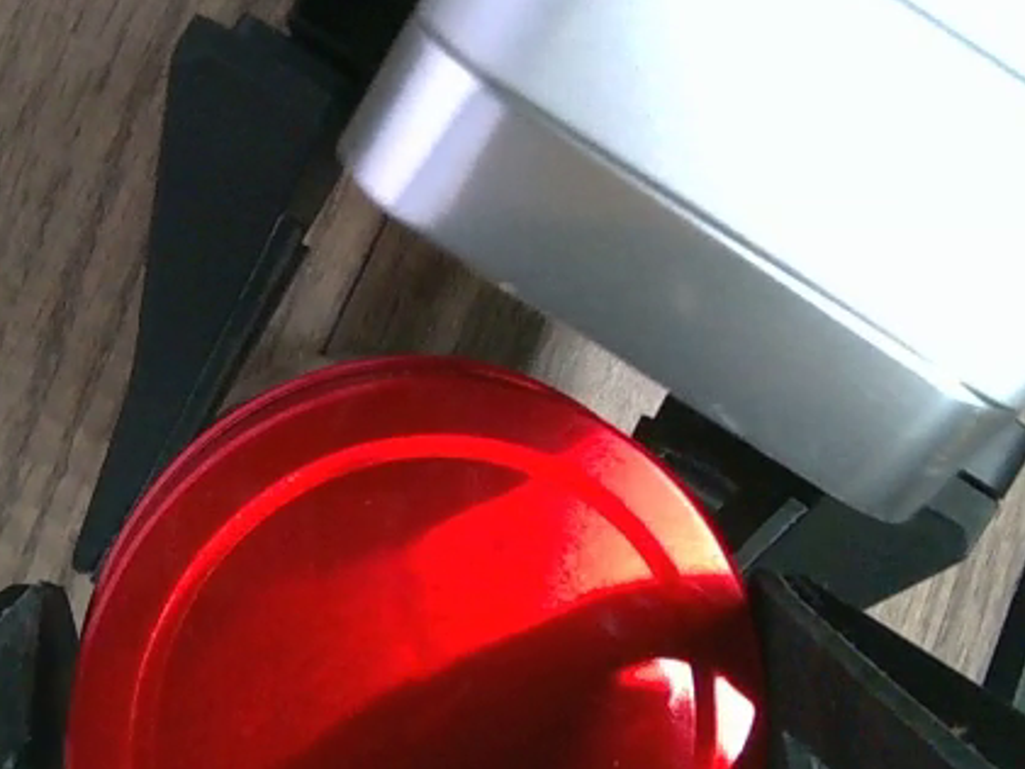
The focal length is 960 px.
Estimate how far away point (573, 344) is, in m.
0.22
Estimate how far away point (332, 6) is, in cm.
11.7
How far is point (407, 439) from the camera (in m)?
0.08
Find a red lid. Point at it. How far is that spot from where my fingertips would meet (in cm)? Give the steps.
Where the fingertips would meet: pixel (408, 638), depth: about 9.5 cm
Red lid: pixel (417, 621), depth: about 8.3 cm
Forward = object depth - fingertip depth = 8.3 - 9.5 = -1.2 cm
Right of the fingertips: about 0.1 cm
Down from the fingertips: about -0.6 cm
Total distance = sqrt(forward^2 + right^2 + down^2) = sqrt((-1.2)^2 + 0.1^2 + (-0.6)^2) = 1.3 cm
